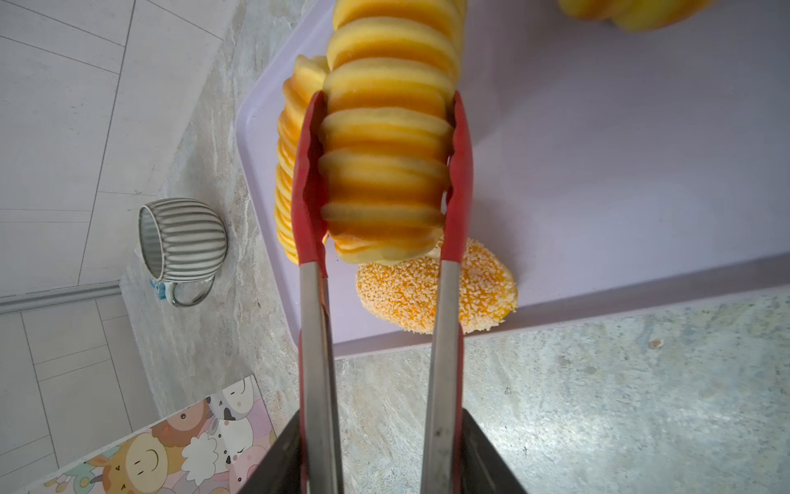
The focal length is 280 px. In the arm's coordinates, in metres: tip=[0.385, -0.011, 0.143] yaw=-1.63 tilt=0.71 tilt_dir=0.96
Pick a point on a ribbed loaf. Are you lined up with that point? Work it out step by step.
Ribbed loaf: pixel (385, 163)
Where the gripper would land if lowered straight down: (476, 330)
Error right in the picture ≈ -0.007 m
Error up in the picture ≈ 0.084 m
Picture right, in the arm's axes = (cos(yaw), sin(yaw)) = (cos(-1.63), sin(-1.63)) = (-0.059, -0.998)
Picture up, in the arm's axes = (-sin(yaw), cos(yaw)) = (0.998, -0.059)
Move = error right × picture right + error up × picture up = -0.007 × (-0.059, -0.998) + 0.084 × (0.998, -0.059) = (0.084, 0.002) m
Target = tip + move = (0.385, -0.011) + (0.084, 0.002) = (0.469, -0.009) m
Length of the move = √(0.084² + 0.002²) = 0.084 m
Lined up (within 0.02 m)? 0.084 ≥ 0.02, so no
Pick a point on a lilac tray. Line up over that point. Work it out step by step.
Lilac tray: pixel (599, 171)
Where the gripper would land if lowered straight down: (476, 330)
Error right in the picture ≈ 0.058 m
Error up in the picture ≈ 0.090 m
Picture right, in the arm's axes = (cos(yaw), sin(yaw)) = (cos(-1.63), sin(-1.63)) = (-0.059, -0.998)
Picture up, in the arm's axes = (-sin(yaw), cos(yaw)) = (0.998, -0.059)
Move = error right × picture right + error up × picture up = 0.058 × (-0.059, -0.998) + 0.090 × (0.998, -0.059) = (0.086, -0.063) m
Target = tip + move = (0.385, -0.011) + (0.086, -0.063) = (0.471, -0.074) m
Length of the move = √(0.086² + (-0.063)²) = 0.107 m
Lined up to begin with (within 0.02 m)? 0.107 ≥ 0.02, so no
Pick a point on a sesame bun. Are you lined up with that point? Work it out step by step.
Sesame bun: pixel (393, 295)
Where the gripper would land if lowered straight down: (476, 330)
Error right in the picture ≈ -0.039 m
Error up in the picture ≈ 0.025 m
Picture right, in the arm's axes = (cos(yaw), sin(yaw)) = (cos(-1.63), sin(-1.63)) = (-0.059, -0.998)
Picture up, in the arm's axes = (-sin(yaw), cos(yaw)) = (0.998, -0.059)
Move = error right × picture right + error up × picture up = -0.039 × (-0.059, -0.998) + 0.025 × (0.998, -0.059) = (0.027, 0.037) m
Target = tip + move = (0.385, -0.011) + (0.027, 0.037) = (0.412, 0.026) m
Length of the move = √(0.027² + 0.037²) = 0.046 m
Lined up (within 0.02 m)? 0.046 ≥ 0.02, so no
